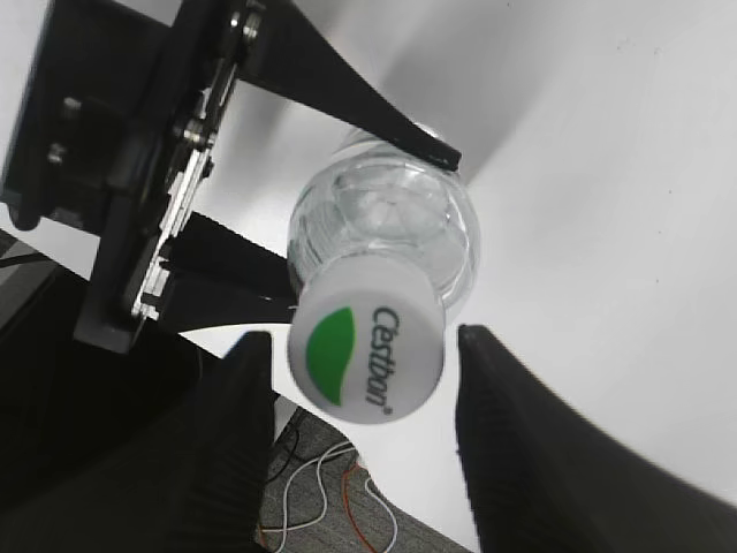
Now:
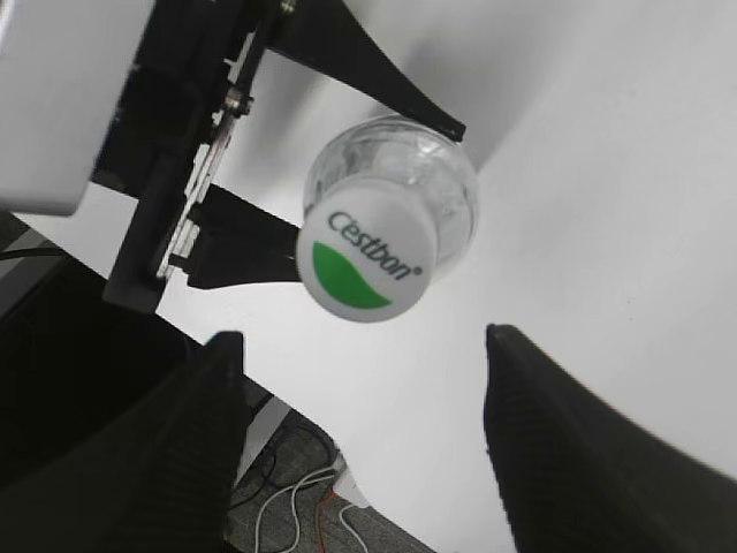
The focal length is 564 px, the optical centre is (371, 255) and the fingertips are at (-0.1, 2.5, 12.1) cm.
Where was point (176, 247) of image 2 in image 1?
[148, 285]
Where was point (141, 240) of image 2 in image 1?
[108, 276]
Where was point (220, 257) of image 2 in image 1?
[189, 299]
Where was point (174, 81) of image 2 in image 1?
[121, 120]
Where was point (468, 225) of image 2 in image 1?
[469, 261]
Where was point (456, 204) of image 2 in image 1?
[455, 238]
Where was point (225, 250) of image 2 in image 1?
[193, 293]
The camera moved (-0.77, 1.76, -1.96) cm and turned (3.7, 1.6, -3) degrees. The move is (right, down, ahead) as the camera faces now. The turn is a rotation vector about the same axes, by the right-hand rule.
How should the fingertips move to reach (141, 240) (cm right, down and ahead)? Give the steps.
Match in image 1: (108, 276)
Lens distortion: small
Corrected for the turn = (108, 276) rotated by (-3.7, -1.6, 3) degrees = (86, 299)
Parallax in y = 299 - 240 = 59 px
Pixels from centre = 299 - 255 = 44 px
Depth = (focal length * move down - pixels from centre * move ahead) / parallax = (564 * 1.76 - 44 * (-1.96)) / 59 = (992.64 - (-86.24)) / 59 = 1078.88 / 59 = 18.3 cm
Right of the camera = (x - centre x) * depth / focal length = (141 - 371) * 18.3 / 564 = -7.5 cm
Down from the camera = (y - centre y) * depth / focal length = (240 - 255) * 18.3 / 564 = -0.5 cm
From the fingertips = (right, down, depth) - fingertips = (-7.5, -0.5, 18.3) - (-0.1, 2.5, 12.1) = (-7.4, -3.0, 6.2) cm
Would the fingertips close on that exact spot? no
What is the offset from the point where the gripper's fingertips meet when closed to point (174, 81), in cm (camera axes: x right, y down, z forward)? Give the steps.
Match in image 1: (121, 120)
Lens distortion: small
Corrected for the turn = (121, 120) rotated by (-3.7, -1.6, 3) degrees = (112, 143)
Parallax in x = 112 - 174 = -62 px
Pixels from centre = 112 - 371 = -259 px
Depth = (focal length * move right - pixels from centre * move ahead) / parallax = (564 * (-0.77) - (-259) * (-1.96)) / (-62) = (-434.28 - 507.64) / (-62) = -941.92 / (-62) = 15.2 cm
Right of the camera = (x - centre x) * depth / focal length = (174 - 371) * 15.2 / 564 = -5.3 cm
Down from the camera = (y - centre y) * depth / focal length = (81 - 255) * 15.2 / 564 = -4.7 cm
From the fingertips = (right, down, depth) - fingertips = (-5.3, -4.7, 15.2) - (-0.1, 2.5, 12.1) = (-5.2, -7.2, 3.1) cm
Would the fingertips close on that exact spot? no
